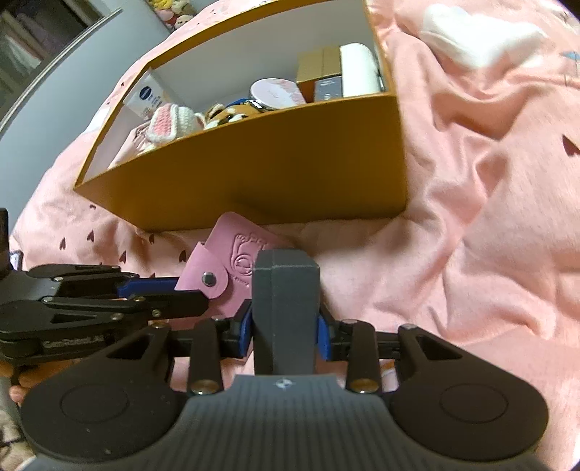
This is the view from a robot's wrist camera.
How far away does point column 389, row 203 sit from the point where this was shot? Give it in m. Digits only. 0.177
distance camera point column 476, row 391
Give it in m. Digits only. 0.045
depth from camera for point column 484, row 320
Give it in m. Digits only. 0.104
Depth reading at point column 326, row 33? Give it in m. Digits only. 0.240
